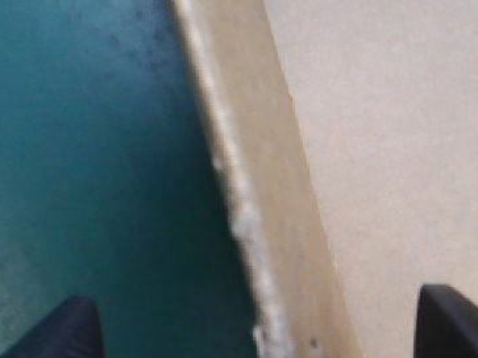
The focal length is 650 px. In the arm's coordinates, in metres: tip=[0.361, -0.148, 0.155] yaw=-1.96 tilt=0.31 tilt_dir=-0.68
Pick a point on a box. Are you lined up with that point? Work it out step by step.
Box: at (436, 67)
Where the gripper would land: (233, 256)
Gap right in the image ~ 0.061 m
Gap up in the image ~ 0.054 m
Image right, in the arm's axes = (cos(yaw), sin(yaw)) = (cos(-1.96), sin(-1.96)) = (-0.379, -0.925)
Image up, in the arm's axes = (-sin(yaw), cos(yaw)) = (0.925, -0.379)
Move = gap right * image right + gap up * image up = 0.061 * (-0.379, -0.925) + 0.054 * (0.925, -0.379) = (0.027, -0.077) m
Goal = tip + move = (0.361, -0.148) + (0.027, -0.077) = (0.388, -0.225) m
Length of the move = sqrt(0.027**2 + (-0.077)**2) = 0.082 m
Lined up (within 0.02 m)? 0.082 >= 0.02, so no
